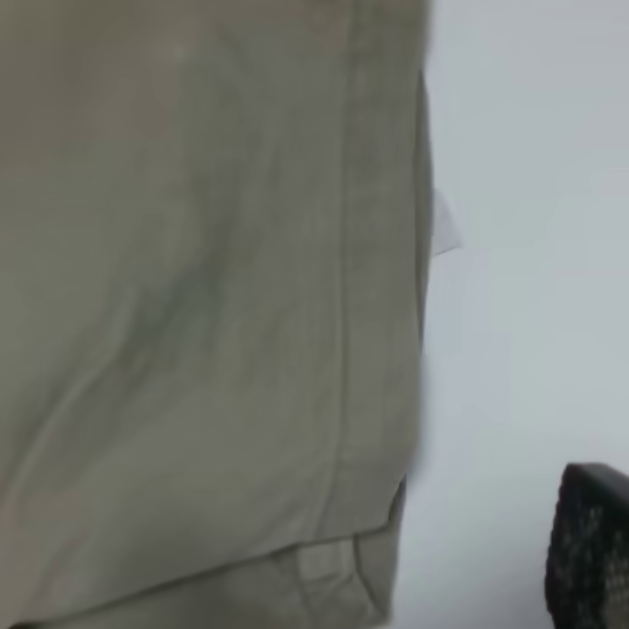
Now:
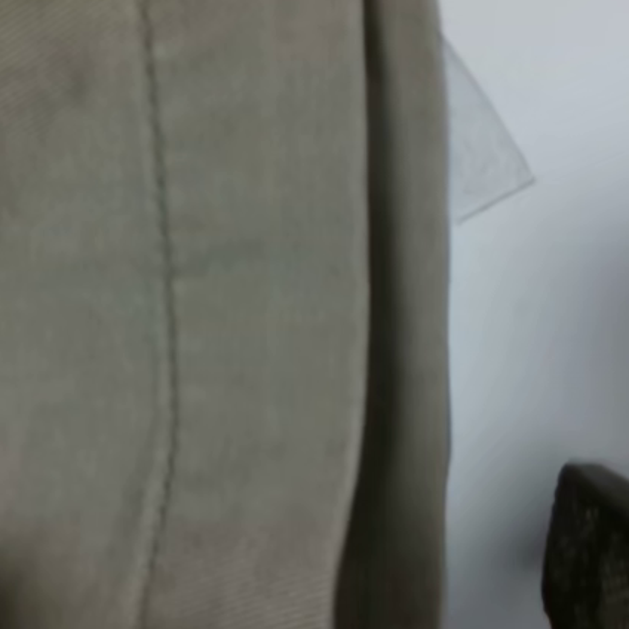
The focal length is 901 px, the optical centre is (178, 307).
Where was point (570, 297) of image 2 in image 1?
[471, 293]
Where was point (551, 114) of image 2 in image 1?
[467, 225]
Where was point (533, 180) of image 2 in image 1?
[460, 248]
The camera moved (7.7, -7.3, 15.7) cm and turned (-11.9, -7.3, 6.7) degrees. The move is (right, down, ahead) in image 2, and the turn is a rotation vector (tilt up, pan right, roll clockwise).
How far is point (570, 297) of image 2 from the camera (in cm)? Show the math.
Match in image 1: (471, 293)
Lens distortion: small
Corrected for the turn = (471, 293) rotated by (11.9, 7.3, -6.7) degrees = (600, 52)
Shift in y = 52 − 297 = -245 px
Pixels from centre = 52 − 307 = -255 px
Depth = (focal length × move down − pixels from centre × move ahead) / shift = (901 × (-7.3) − (-255) × 15.7) / (-245) = (-6577.3 − (-4003.5)) / (-245) = -2573.8 / (-245) = 10.5 cm
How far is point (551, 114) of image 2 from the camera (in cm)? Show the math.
Match in image 1: (467, 225)
Lens distortion: small
Corrected for the turn = (467, 225) rotated by (11.9, 7.3, -6.7) degrees = (593, -24)
Shift in y = -24 − 114 = -138 px
Pixels from centre = -24 − 307 = -331 px
Depth = (focal length × move down − pixels from centre × move ahead) / shift = (901 × (-7.3) − (-331) × 15.7) / (-138) = (-6577.3 − (-5196.7)) / (-138) = -1380.6 / (-138) = 10.0 cm
